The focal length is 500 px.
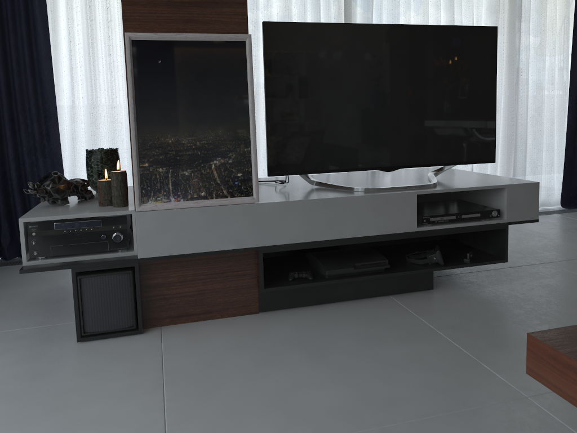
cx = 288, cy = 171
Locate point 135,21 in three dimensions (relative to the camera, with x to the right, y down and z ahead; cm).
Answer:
(-60, -59, 195)

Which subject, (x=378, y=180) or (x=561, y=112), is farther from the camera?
(x=561, y=112)

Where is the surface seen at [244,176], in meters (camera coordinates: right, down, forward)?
(-0.19, 0.02, 2.09)

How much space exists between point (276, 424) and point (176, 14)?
1.52m

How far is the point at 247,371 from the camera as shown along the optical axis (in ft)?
5.58

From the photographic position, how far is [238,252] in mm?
2152

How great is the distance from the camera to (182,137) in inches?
79.4

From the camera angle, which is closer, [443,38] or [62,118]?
[443,38]

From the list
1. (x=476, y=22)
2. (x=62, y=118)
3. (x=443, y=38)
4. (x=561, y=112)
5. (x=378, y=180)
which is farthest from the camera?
(x=561, y=112)

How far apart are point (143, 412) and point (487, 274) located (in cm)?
189

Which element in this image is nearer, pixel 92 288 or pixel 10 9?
pixel 92 288

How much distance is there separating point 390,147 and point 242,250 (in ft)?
2.96

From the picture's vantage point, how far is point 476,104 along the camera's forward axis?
2561 mm

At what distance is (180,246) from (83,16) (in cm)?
205

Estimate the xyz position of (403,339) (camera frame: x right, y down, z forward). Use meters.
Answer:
(0.44, 0.64, 1.91)

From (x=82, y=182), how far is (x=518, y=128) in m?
3.52

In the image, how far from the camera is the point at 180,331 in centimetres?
205

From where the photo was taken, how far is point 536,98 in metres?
4.23

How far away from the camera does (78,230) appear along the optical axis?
198cm

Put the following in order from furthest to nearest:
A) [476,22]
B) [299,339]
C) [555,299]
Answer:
[476,22] → [555,299] → [299,339]

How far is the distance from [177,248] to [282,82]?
0.88 m

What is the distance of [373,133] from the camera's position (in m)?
2.43

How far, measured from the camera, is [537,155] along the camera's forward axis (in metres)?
4.27
